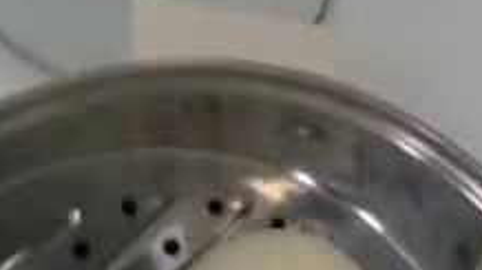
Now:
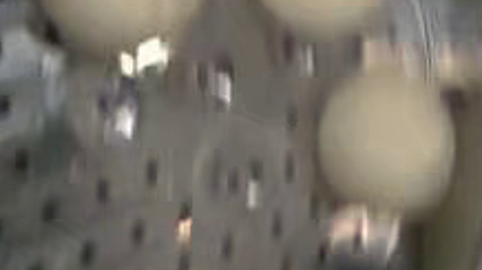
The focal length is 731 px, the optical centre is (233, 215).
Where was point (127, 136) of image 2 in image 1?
out of view
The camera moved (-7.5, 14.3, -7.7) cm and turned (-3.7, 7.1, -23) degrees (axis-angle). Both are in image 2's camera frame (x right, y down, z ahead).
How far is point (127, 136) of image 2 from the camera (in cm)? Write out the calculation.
In image 1: out of view, so can't triangulate
Depth by eye ≈ 32.7 cm
